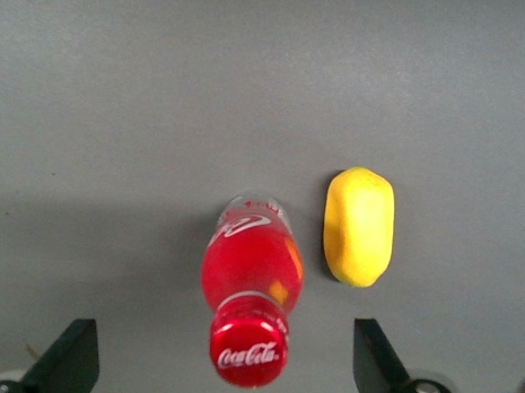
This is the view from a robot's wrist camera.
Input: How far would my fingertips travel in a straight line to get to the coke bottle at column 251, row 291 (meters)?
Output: Approximately 0.018 meters.
